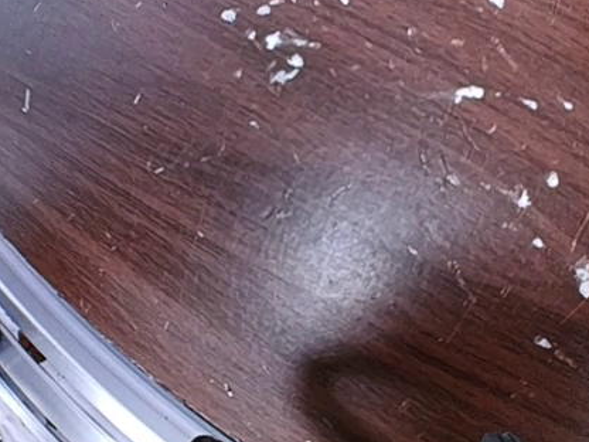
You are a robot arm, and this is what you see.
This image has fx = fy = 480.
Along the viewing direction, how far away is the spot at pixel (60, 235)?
~14.8 centimeters
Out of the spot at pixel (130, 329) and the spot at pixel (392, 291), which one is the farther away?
the spot at pixel (130, 329)
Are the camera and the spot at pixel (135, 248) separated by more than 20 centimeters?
no
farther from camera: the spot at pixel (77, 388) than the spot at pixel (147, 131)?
yes
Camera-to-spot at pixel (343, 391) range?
~11.4 centimeters
